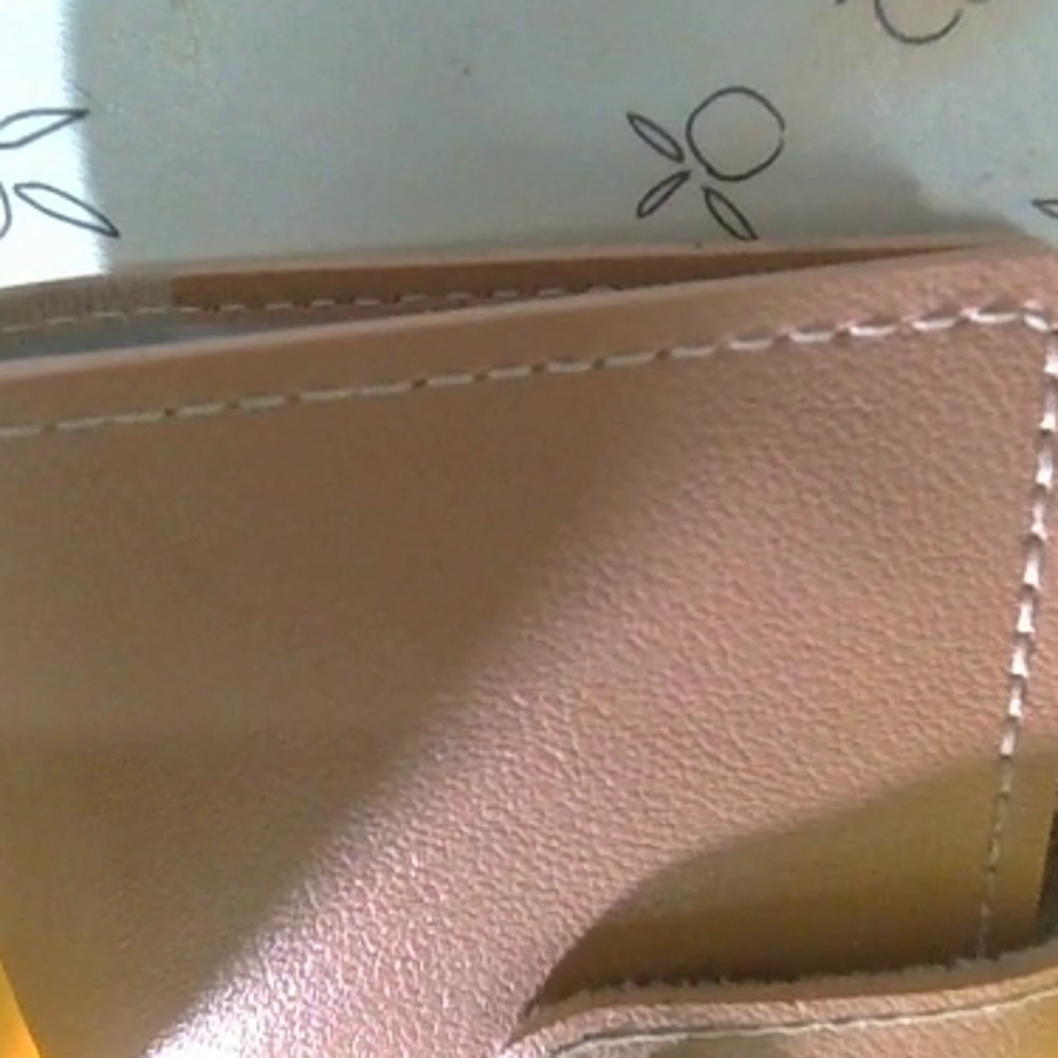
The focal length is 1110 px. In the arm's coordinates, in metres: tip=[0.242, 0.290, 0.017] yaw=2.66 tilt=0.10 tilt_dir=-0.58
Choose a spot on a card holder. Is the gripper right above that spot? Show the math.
Card holder: pixel (458, 667)
Where the gripper would land: (535, 971)
Error right in the picture ≈ -0.003 m
Error up in the picture ≈ 0.040 m
Picture right, in the arm's axes = (cos(yaw), sin(yaw)) = (cos(2.66), sin(2.66)) = (-0.886, 0.463)
Picture up, in the arm's axes = (-sin(yaw), cos(yaw)) = (-0.463, -0.886)
Move = error right × picture right + error up × picture up = -0.003 × (-0.886, 0.463) + 0.040 × (-0.463, -0.886) = (-0.016, -0.037) m
Goal = tip + move = (0.242, 0.290) + (-0.016, -0.037) = (0.226, 0.253) m
Length of the move = √((-0.016)² + (-0.037)²) = 0.040 m
Lined up (within 0.02 m)? 0.040 ≥ 0.02, so no
